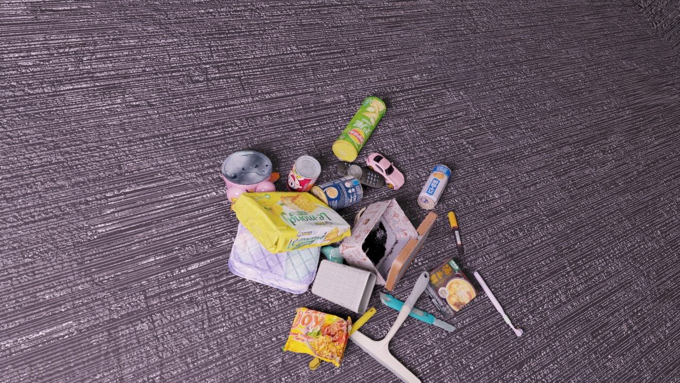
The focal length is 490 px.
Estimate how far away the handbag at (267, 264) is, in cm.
108.3
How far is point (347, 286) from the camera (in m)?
1.026
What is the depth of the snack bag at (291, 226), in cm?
107.3
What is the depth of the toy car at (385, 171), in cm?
133.4
